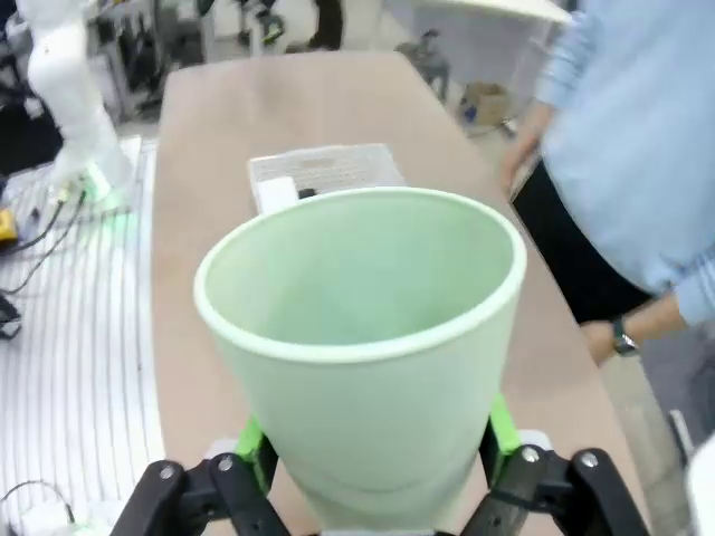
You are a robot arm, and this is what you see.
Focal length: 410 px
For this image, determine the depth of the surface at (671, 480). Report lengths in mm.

1165 mm

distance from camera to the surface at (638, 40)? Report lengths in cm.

38.6 cm

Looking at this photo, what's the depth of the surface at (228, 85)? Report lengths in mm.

785 mm

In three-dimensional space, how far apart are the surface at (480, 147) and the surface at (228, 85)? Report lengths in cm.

170.2 cm

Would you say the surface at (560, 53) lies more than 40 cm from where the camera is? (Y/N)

Y

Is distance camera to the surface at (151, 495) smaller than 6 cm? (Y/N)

N

